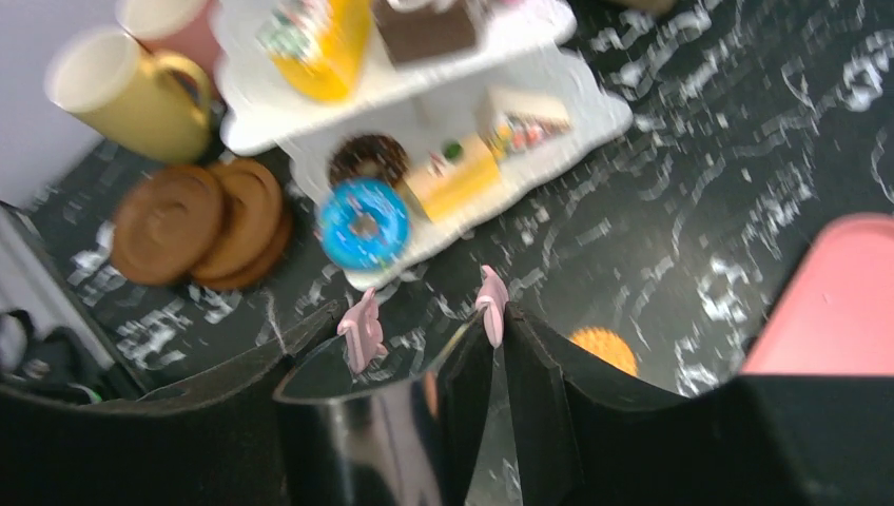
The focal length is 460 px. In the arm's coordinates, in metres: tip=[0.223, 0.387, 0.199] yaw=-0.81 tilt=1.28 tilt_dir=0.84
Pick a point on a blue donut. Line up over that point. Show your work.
Blue donut: pixel (363, 222)
Spot straight below the gripper: (497, 383)
Error right in the image ≈ -0.085 m
Error up in the image ≈ 0.108 m
Image right, in the arm's axes = (cos(yaw), sin(yaw)) = (cos(-0.81), sin(-0.81)) = (0.689, -0.724)
Image up, in the arm's axes = (-sin(yaw), cos(yaw)) = (0.724, 0.689)
Move = error right × image right + error up × image up = -0.085 × (0.689, -0.724) + 0.108 × (0.724, 0.689) = (0.020, 0.136) m
Target = tip + move = (0.223, 0.387) + (0.020, 0.136) = (0.243, 0.523) m
Distance to move = √(0.020² + 0.136²) = 0.137 m
Lined up before the move (within 0.02 m)? 0.137 ≥ 0.02, so no
